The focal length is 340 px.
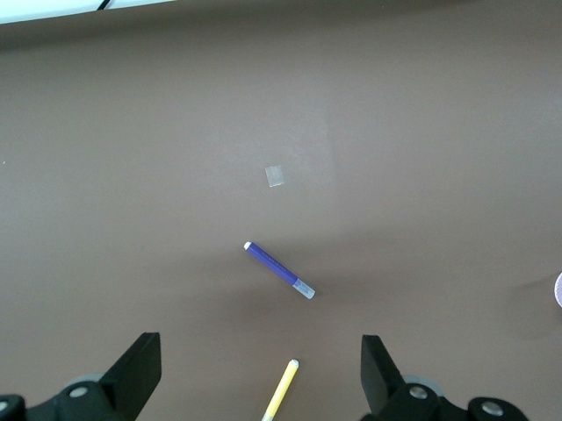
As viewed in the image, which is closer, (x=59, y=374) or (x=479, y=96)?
(x=479, y=96)

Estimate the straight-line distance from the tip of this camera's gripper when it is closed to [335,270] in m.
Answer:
0.385

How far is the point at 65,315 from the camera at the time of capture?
54.7 cm

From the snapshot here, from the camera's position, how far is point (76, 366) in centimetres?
55.3

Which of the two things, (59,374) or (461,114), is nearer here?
(461,114)

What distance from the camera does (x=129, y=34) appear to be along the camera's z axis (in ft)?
1.684

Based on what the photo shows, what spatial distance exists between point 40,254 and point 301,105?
1.564 ft

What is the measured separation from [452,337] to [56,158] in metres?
0.689

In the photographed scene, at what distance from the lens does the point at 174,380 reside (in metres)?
0.553

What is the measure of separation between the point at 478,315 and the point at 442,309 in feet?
0.194

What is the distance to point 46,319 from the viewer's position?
548 millimetres

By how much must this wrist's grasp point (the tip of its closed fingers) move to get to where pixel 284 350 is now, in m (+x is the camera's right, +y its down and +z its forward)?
(0.011, 0.157, 0.383)

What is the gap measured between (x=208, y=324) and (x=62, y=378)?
0.260 metres

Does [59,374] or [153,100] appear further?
[59,374]

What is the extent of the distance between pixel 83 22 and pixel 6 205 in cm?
31.1

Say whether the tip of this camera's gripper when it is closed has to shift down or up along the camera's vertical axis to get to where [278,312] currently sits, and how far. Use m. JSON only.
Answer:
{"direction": "down", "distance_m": 0.095}

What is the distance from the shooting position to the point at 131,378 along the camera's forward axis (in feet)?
0.399

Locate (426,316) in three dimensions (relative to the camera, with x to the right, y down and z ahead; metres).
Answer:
(0.228, 0.163, 0.540)

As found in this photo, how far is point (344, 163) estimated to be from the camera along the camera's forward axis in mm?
525

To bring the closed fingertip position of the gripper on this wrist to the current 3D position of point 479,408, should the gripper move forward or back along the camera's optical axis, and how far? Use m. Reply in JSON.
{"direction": "back", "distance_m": 0.069}

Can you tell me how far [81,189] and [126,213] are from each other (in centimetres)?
8.0

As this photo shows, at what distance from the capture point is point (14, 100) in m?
0.522

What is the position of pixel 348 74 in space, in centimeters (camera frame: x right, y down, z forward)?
(9.8, -21.2, 51.5)

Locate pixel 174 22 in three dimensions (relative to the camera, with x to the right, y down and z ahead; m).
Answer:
(-0.166, -0.291, 0.511)

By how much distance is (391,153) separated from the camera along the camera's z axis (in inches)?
20.58
